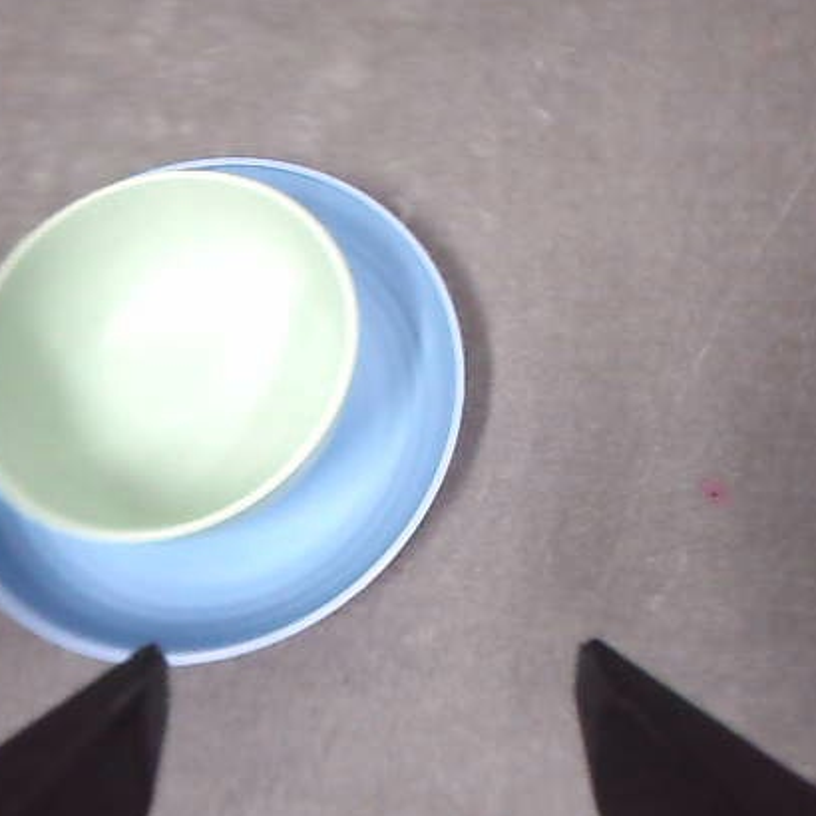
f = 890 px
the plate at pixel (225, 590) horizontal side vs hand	left
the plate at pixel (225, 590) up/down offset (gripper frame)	down by 3.6 inches
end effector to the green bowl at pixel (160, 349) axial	10.1 inches
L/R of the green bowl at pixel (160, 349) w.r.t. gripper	left
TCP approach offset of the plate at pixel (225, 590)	7.2 inches
